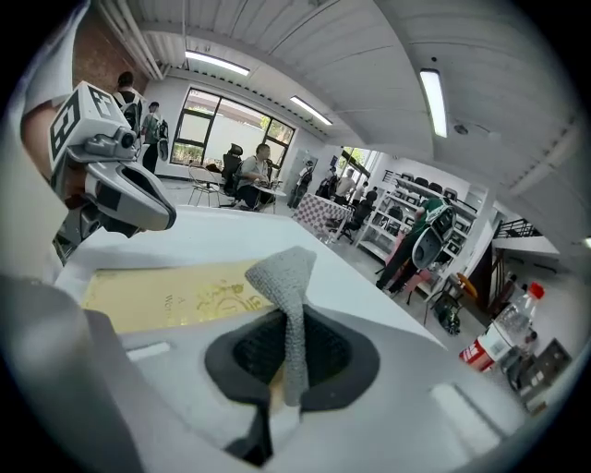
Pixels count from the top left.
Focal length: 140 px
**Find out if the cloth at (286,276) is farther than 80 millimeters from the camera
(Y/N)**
Y

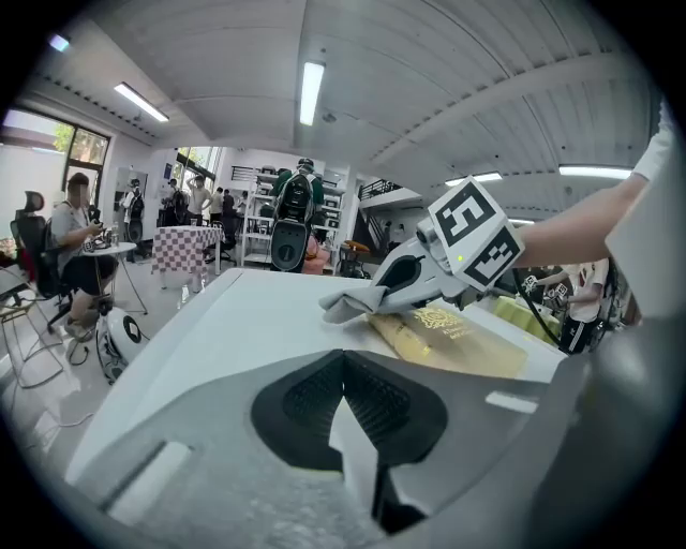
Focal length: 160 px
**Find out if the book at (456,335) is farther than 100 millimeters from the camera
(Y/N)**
Y

